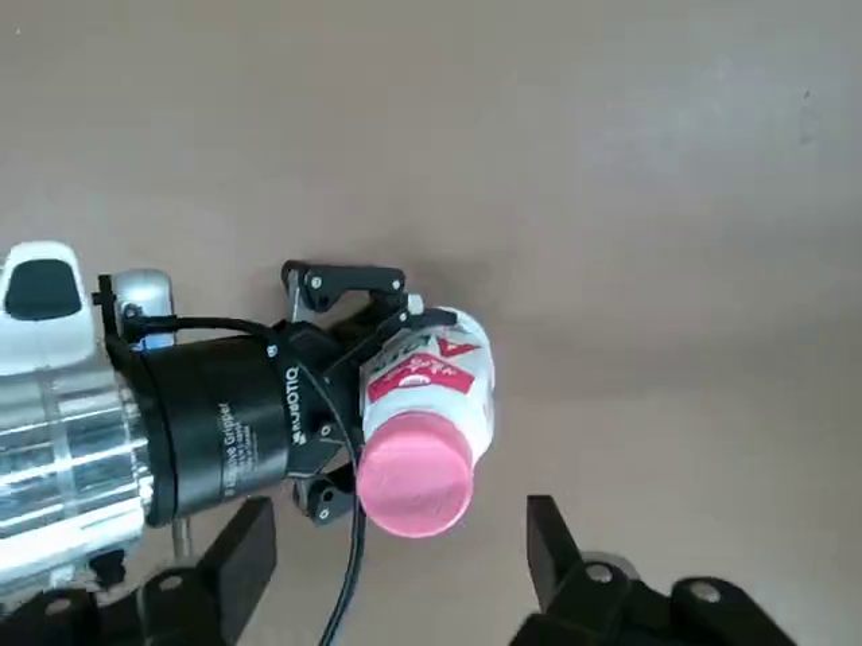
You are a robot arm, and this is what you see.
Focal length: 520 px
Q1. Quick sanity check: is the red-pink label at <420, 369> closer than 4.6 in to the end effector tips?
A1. yes

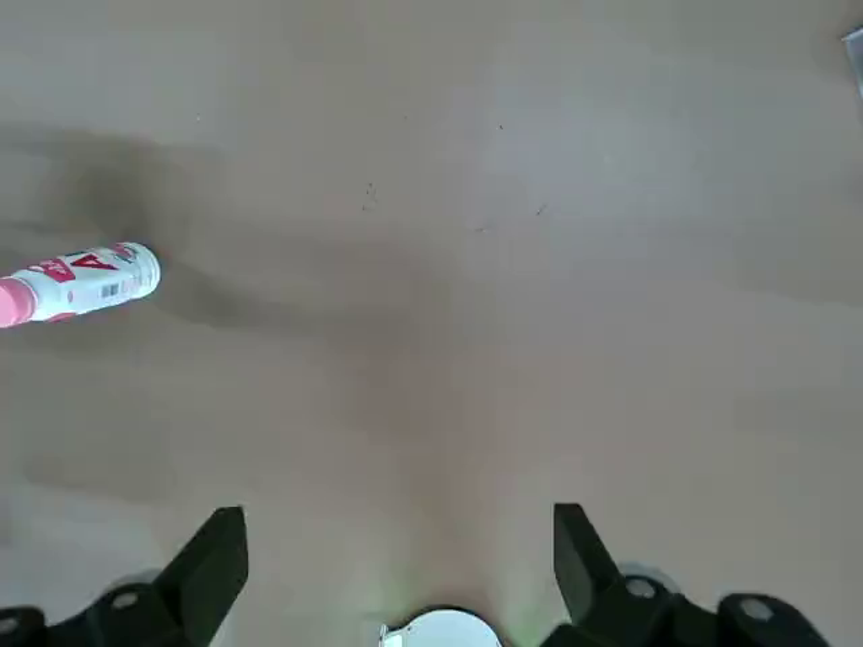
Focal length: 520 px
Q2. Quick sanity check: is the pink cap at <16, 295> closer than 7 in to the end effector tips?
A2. no

